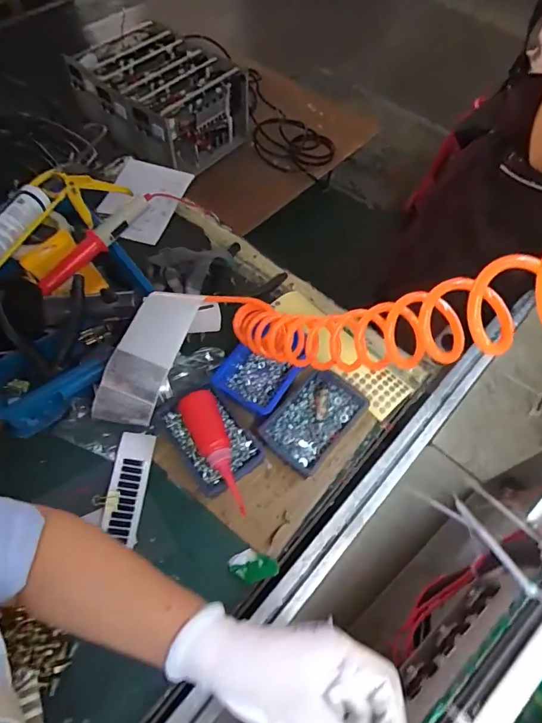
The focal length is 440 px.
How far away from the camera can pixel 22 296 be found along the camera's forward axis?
2.021 feet

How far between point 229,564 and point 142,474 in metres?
0.17

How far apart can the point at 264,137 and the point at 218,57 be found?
374 millimetres

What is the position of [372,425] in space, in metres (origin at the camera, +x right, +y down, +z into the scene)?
(0.152, 0.096, 0.651)

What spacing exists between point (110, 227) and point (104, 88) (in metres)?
1.50

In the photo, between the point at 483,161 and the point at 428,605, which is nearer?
the point at 428,605

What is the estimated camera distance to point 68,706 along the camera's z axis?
479 millimetres

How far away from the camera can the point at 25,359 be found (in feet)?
2.12

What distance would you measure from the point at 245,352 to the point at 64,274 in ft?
1.06

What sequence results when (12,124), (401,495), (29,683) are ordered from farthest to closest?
(12,124), (401,495), (29,683)

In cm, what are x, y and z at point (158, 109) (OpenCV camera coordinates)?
(-45.1, -101.4, 175.4)

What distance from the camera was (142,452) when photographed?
24.09 inches

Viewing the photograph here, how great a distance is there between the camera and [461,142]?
74.7 centimetres

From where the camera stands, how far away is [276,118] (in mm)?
2144

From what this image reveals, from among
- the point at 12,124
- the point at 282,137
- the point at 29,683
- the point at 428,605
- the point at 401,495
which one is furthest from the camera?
the point at 282,137

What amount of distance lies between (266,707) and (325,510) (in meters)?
0.35

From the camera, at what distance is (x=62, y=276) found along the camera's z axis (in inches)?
27.89

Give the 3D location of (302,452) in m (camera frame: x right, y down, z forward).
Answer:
(0.043, 0.125, 0.597)

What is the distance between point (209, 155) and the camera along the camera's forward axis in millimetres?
2098

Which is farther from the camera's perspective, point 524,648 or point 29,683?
point 29,683

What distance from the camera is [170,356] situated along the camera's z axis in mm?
591

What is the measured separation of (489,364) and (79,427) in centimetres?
65.7
